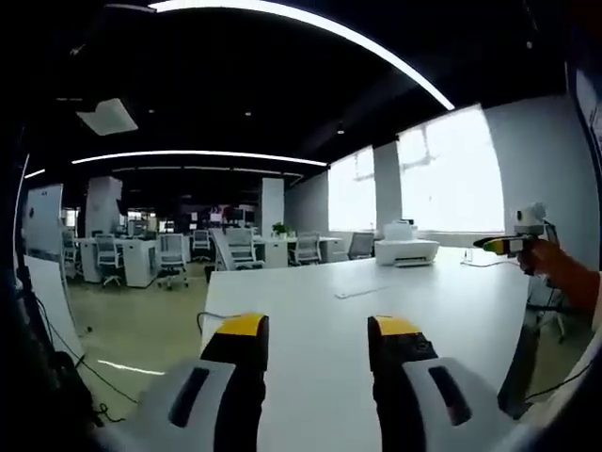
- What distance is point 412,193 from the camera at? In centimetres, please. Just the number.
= 293.8
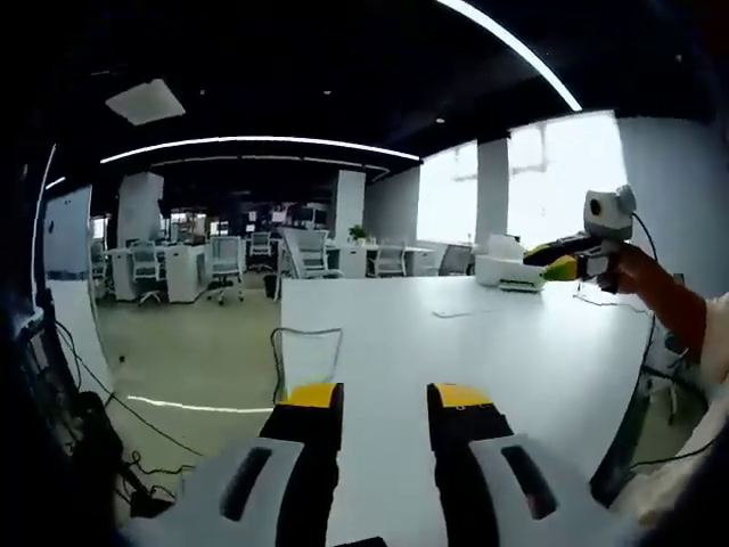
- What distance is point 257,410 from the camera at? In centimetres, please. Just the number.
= 107.5
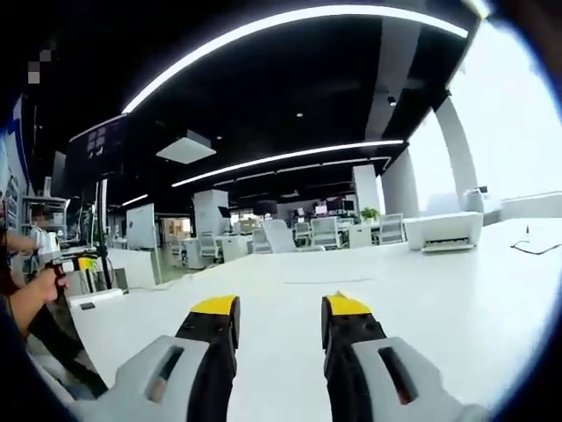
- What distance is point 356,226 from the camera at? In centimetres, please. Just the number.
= 300.0
